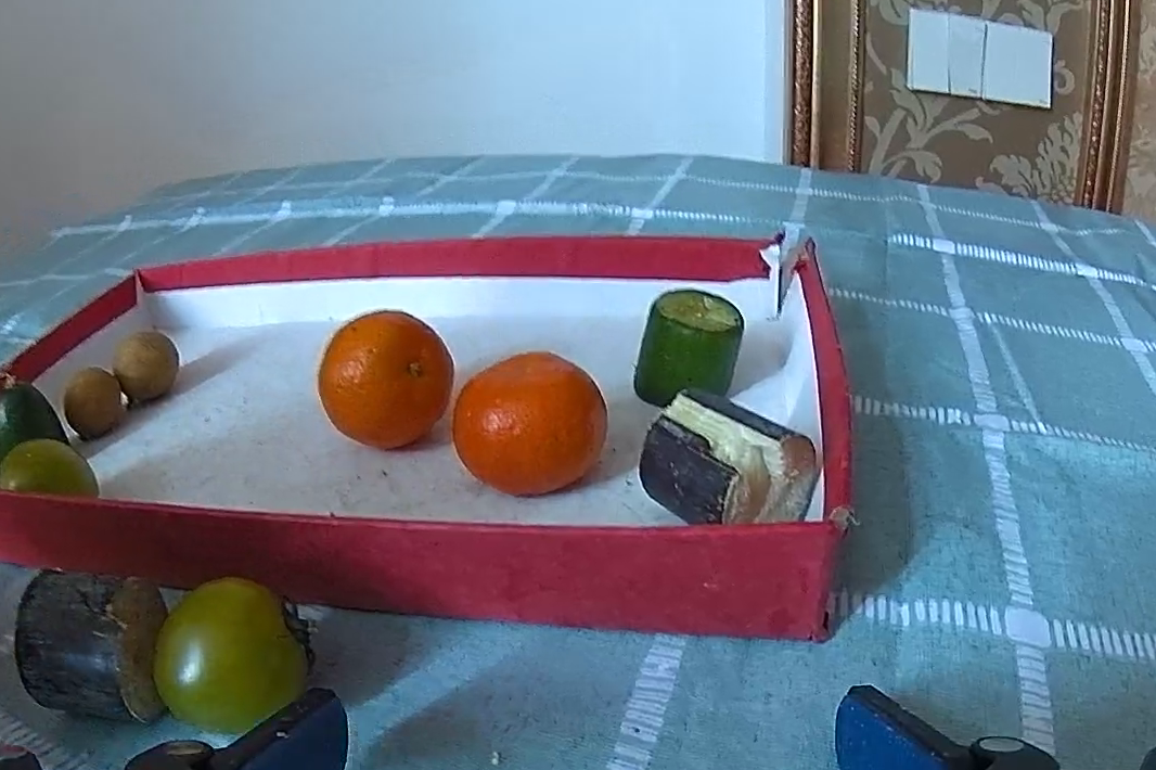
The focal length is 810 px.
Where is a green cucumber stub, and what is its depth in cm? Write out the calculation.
Pixel: (694, 332)
Edge pixels: (642, 339), (735, 362)
Span in pixels = sqrt((735 - 642)^2 + (362 - 339)^2) = 96 px
Actual span ≈ 3.2 cm
Distance from the camera = focal length * actual span / span in pixels = 810 * 3.2 / 96 = 27.0 cm
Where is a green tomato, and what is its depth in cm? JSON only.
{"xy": [230, 665], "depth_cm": 15.3}
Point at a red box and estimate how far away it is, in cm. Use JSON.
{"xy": [760, 582], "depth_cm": 17.4}
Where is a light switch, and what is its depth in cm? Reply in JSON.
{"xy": [1019, 53], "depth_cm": 68.3}
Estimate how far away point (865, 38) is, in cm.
69.2
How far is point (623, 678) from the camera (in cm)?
17.9
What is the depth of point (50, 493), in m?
0.208
